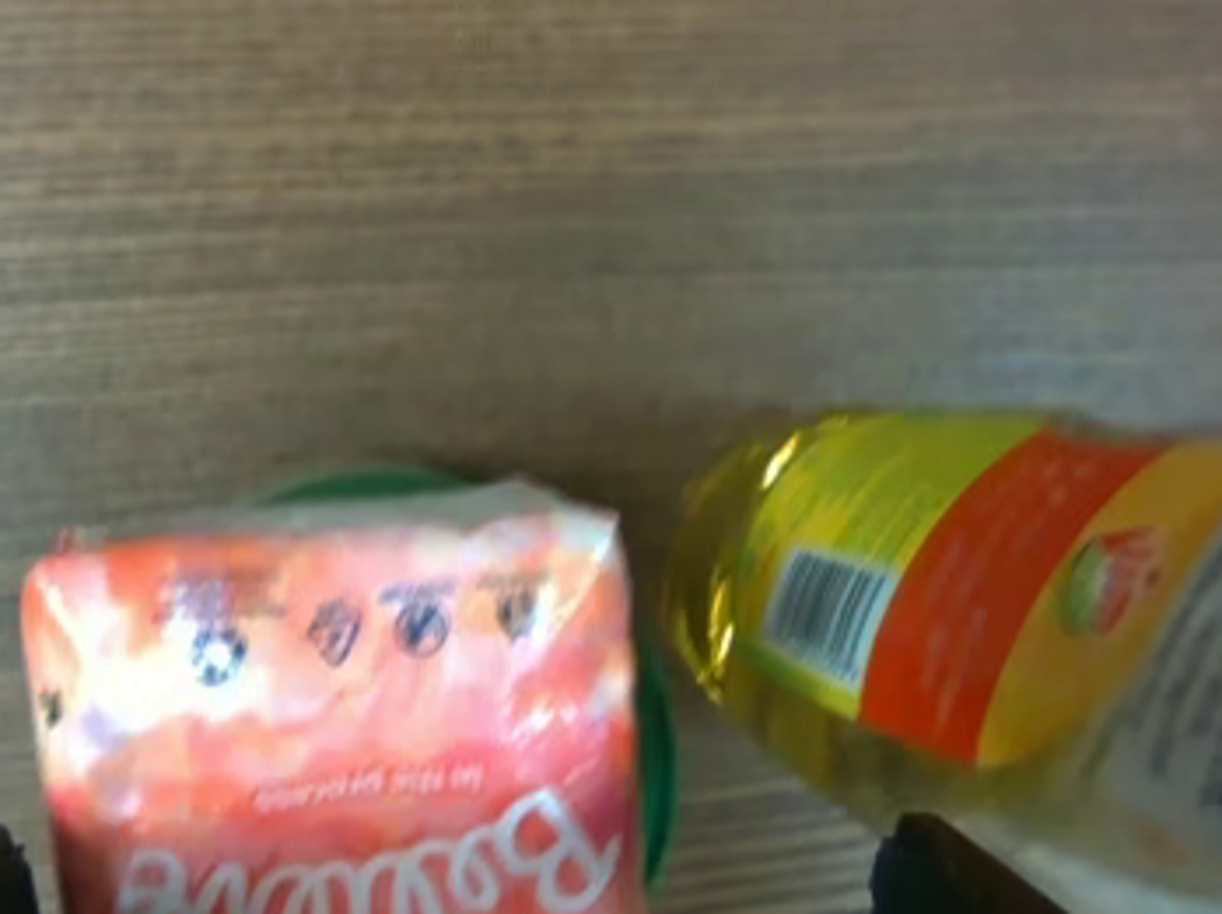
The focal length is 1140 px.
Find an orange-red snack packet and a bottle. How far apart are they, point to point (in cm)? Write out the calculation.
Orange-red snack packet: at (334, 674), depth ≈ 9.2 cm
Bottle: at (1167, 653), depth ≈ 10.1 cm
Difference in the image plane ≈ 7.3 cm
Depth difference = 10.1 − 9.2 = 0.9 cm
Total distance = √(difference in the image plane² + depth difference²) = √(7.3² + 0.9²) = 7.4 cm
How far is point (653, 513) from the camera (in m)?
0.22
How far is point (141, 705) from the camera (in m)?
0.09
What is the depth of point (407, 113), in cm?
20.7
